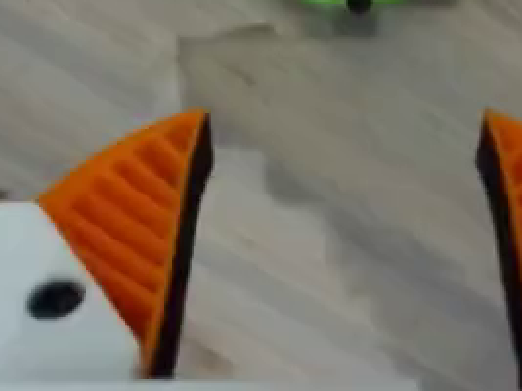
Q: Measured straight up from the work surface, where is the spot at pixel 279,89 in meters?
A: 0.000
